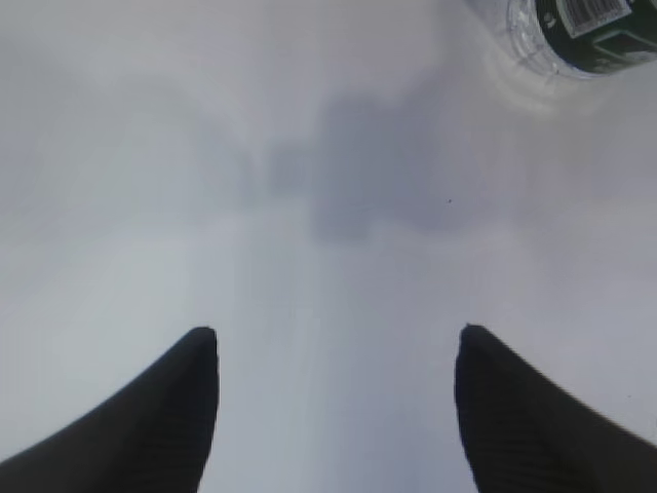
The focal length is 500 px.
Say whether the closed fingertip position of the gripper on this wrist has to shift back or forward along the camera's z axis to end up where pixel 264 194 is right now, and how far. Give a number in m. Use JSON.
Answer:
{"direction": "forward", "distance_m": 0.108}

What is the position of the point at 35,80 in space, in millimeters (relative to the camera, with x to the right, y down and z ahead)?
(-121, -62, 211)

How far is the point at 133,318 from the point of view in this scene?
0.746ft

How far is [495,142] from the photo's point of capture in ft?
0.783

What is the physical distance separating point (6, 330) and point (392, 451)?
185 millimetres

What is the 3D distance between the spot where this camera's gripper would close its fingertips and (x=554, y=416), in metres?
0.052

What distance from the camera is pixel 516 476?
87 mm

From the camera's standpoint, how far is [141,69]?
0.706ft

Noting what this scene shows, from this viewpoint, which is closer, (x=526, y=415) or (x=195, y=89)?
(x=526, y=415)

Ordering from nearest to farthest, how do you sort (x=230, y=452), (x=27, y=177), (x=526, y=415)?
(x=526, y=415)
(x=27, y=177)
(x=230, y=452)

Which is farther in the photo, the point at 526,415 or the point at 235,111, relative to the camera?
the point at 235,111

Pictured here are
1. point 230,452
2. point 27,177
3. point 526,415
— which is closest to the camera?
point 526,415

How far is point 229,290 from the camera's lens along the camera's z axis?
0.231m

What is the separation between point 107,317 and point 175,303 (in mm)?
30

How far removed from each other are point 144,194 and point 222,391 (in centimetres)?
9.7

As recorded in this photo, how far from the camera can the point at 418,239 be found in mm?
240

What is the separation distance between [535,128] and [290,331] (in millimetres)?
150

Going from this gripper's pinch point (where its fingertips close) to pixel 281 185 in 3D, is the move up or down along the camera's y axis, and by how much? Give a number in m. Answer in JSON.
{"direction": "up", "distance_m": 0.052}

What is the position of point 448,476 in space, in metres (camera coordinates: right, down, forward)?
(0.060, 0.123, 0.254)

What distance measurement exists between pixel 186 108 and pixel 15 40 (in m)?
0.071

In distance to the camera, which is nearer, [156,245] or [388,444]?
[156,245]

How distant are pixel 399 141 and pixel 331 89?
0.039m

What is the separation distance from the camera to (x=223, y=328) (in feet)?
0.765

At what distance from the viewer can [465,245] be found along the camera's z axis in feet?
0.797

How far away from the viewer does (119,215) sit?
0.221 m

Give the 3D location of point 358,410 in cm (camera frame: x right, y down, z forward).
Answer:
(1.5, 8.7, 24.6)

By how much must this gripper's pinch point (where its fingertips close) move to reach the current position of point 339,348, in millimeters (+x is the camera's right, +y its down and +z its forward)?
(3, 25, 121)
